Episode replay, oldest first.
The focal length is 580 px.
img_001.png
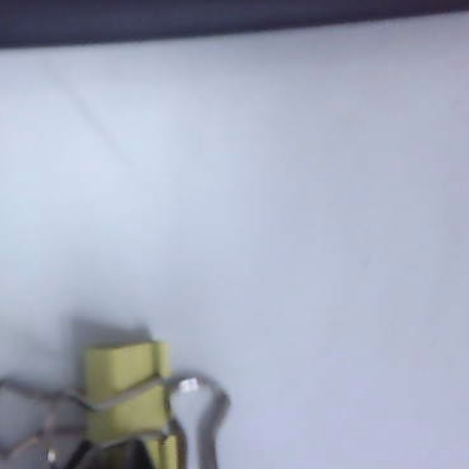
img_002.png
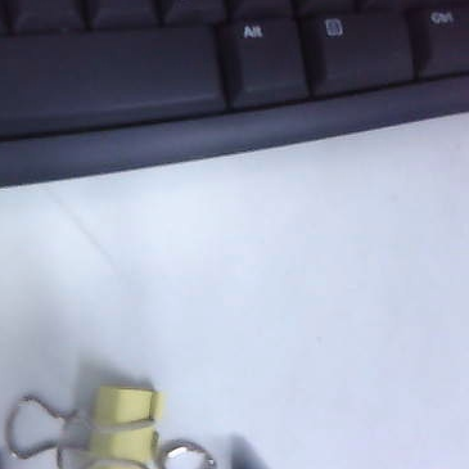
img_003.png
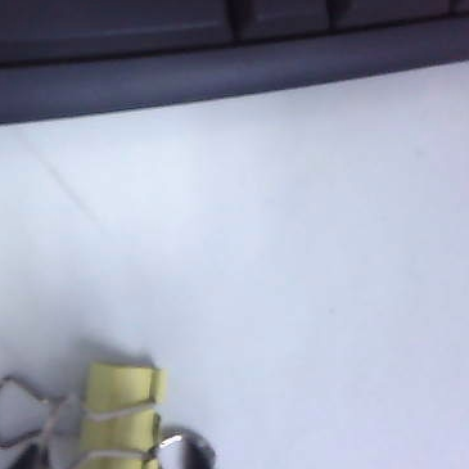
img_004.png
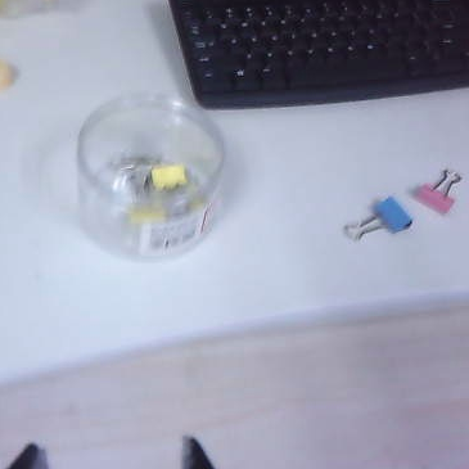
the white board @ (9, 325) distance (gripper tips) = 28.4 cm
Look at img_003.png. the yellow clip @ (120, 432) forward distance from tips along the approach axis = 1.8 cm
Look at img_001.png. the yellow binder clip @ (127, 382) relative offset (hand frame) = 0.1 cm right, 0.3 cm up, 1.5 cm forward
